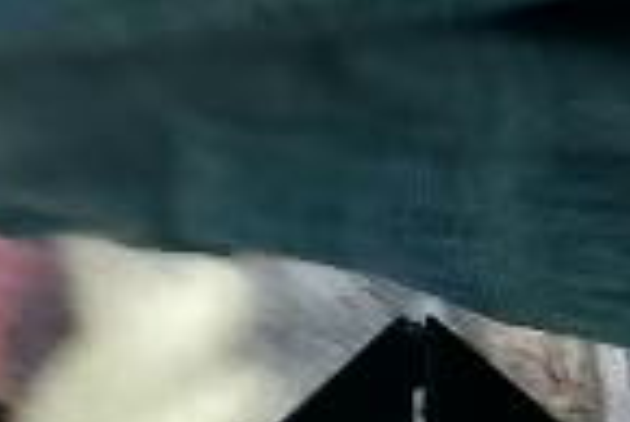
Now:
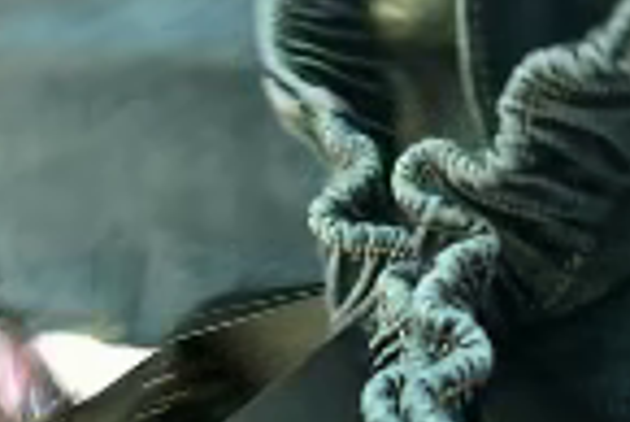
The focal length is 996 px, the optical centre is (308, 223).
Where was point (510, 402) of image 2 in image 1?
on the gripper
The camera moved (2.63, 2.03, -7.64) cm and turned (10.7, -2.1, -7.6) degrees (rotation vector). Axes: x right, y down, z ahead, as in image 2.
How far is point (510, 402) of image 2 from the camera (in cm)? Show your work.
In image 1: it moves with the camera, so can't triangulate
Estimated depth: about 12.9 cm
